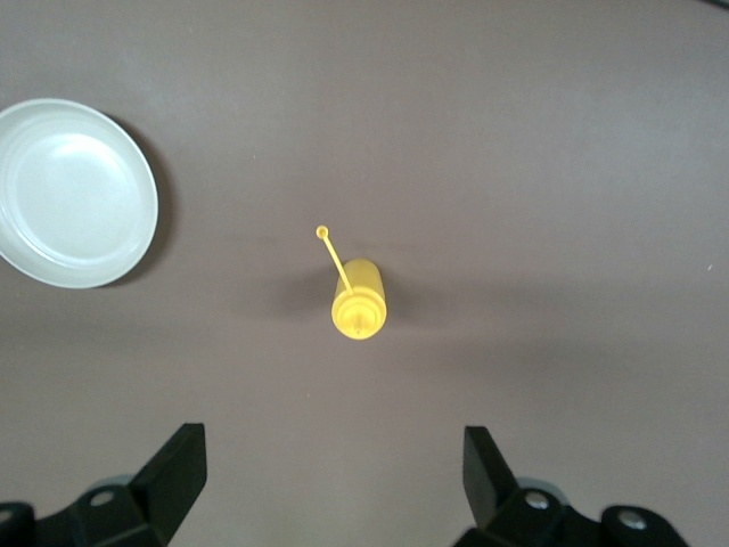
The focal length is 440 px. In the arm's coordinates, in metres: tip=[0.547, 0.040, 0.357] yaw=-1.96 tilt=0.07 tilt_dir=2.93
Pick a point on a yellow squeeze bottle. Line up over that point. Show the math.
Yellow squeeze bottle: at (359, 302)
Spot straight below the gripper: (348, 299)
Gap right in the picture ≈ 0.009 m
Gap up in the picture ≈ -0.002 m
Picture right, in the arm's axes = (cos(yaw), sin(yaw)) = (cos(-1.96), sin(-1.96)) = (-0.379, -0.925)
Picture up, in the arm's axes = (-sin(yaw), cos(yaw)) = (0.925, -0.379)
Move = gap right × picture right + gap up × picture up = 0.009 × (-0.379, -0.925) + (-0.002) × (0.925, -0.379) = (-0.005, -0.008) m
Target = tip + move = (0.547, 0.040) + (-0.005, -0.008) = (0.542, 0.032) m
Length of the move = √((-0.005)² + (-0.008)²) = 0.009 m
Already lined up (within 0.02 m)? 0.009 < 0.02, so yes
